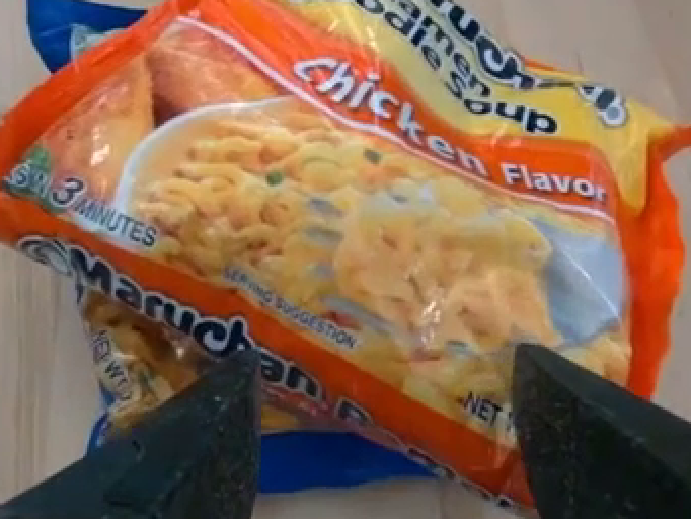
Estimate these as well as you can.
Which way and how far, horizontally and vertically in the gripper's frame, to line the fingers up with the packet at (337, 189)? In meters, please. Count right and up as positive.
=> (-0.009, 0.029)
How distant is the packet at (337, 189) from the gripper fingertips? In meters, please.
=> 0.033
